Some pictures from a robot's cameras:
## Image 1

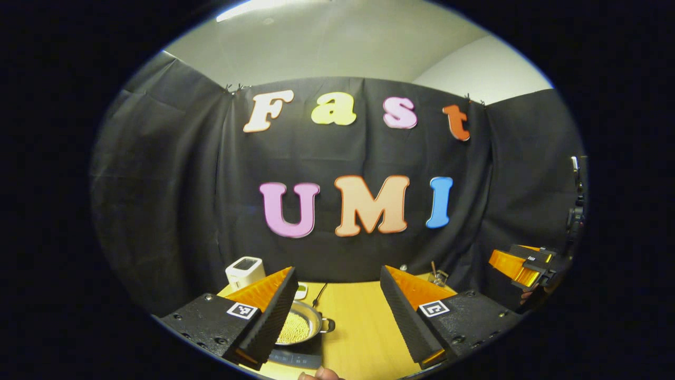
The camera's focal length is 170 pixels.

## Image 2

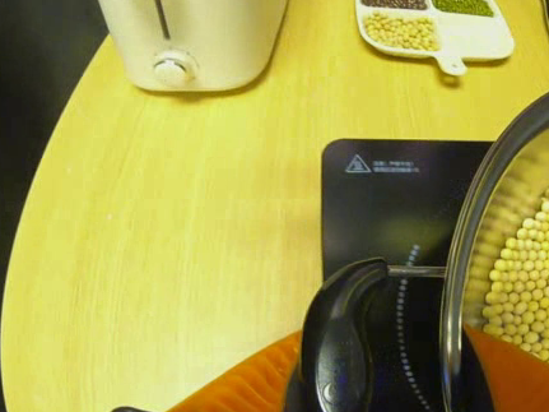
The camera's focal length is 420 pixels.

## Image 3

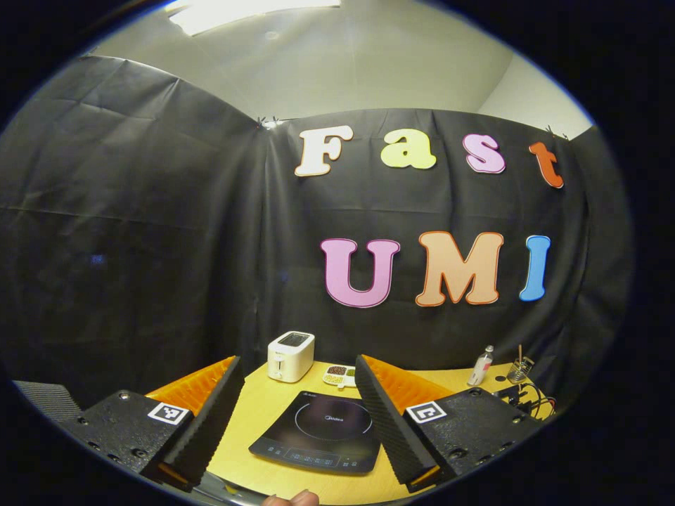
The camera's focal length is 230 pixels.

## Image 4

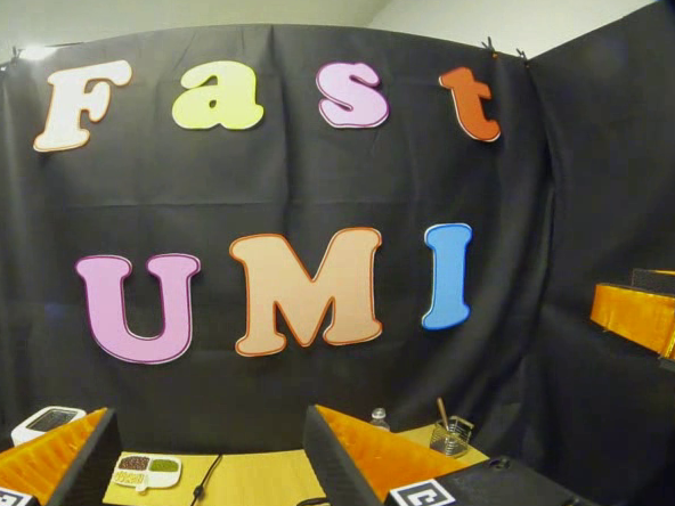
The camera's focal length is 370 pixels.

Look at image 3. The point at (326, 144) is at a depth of 0.902 m.
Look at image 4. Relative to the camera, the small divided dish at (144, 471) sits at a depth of 0.606 m.
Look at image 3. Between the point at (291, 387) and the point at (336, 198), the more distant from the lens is the point at (336, 198).
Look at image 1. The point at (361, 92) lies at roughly 0.731 m from the camera.
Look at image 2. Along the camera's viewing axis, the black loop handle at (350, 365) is 0.104 m out.
